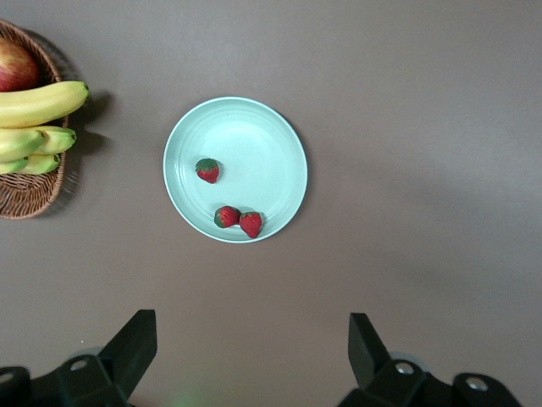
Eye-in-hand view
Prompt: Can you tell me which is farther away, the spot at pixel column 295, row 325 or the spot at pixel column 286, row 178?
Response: spot at pixel column 295, row 325

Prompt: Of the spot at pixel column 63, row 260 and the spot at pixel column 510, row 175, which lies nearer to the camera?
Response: spot at pixel column 510, row 175

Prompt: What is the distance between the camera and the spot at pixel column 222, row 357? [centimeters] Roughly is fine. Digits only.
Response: 56

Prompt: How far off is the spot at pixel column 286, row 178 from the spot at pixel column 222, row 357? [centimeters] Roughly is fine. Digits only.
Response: 33

